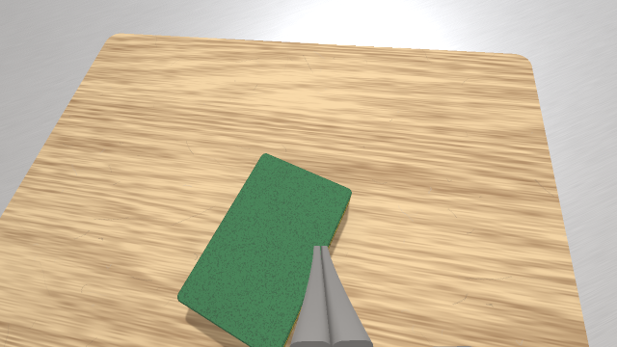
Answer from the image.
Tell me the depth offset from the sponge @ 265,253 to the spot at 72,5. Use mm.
Around 156 mm deeper.

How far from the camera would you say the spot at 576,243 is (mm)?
178 mm from the camera.

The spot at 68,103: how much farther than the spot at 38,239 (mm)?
Depth difference is 53 mm.

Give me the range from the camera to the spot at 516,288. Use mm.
It's about 170 mm away.

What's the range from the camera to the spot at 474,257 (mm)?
About 179 mm from the camera.

